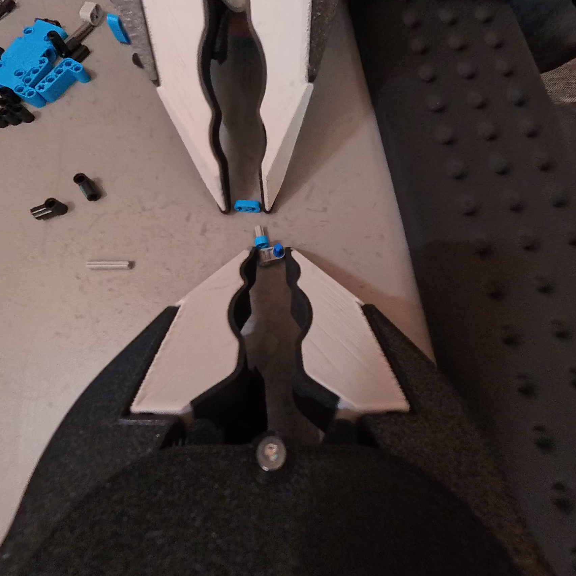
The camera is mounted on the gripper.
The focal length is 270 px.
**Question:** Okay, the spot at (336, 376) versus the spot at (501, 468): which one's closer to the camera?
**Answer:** The spot at (336, 376)

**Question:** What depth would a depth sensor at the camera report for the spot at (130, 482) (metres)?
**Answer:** About 0.048 m

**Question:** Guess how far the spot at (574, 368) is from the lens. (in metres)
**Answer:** About 0.130 m

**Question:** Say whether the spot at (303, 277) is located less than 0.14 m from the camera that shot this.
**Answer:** Yes

